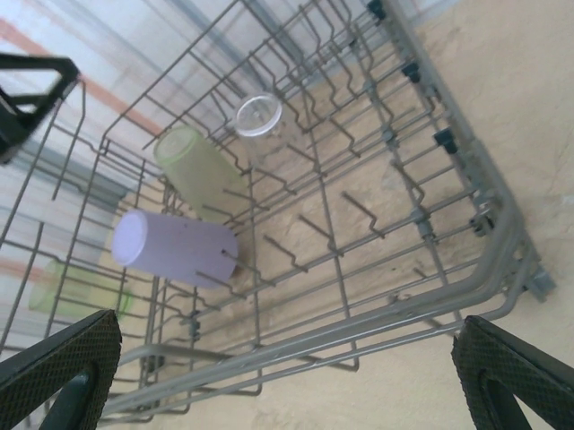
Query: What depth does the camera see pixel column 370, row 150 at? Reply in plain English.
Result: The depth is 42.0 centimeters.
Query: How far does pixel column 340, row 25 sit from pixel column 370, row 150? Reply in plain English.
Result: 22.2 centimeters
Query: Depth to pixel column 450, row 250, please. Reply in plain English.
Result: Somewhere near 31.0 centimeters.
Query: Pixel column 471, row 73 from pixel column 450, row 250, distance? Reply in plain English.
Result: Best guess: 20.3 centimeters.
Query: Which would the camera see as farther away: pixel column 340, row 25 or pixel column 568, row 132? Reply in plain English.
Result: Looks like pixel column 340, row 25.
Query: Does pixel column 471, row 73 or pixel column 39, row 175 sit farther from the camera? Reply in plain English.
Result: Pixel column 39, row 175, by depth.
